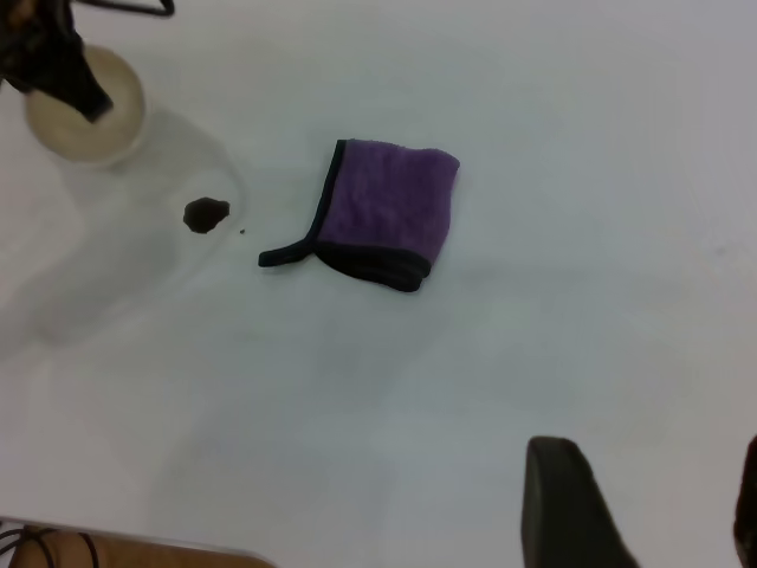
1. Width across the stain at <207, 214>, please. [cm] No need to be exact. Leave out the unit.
3
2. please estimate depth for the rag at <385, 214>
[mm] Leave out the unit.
577
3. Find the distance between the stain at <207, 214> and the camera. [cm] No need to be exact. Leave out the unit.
61
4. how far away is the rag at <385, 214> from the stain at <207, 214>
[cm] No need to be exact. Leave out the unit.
15
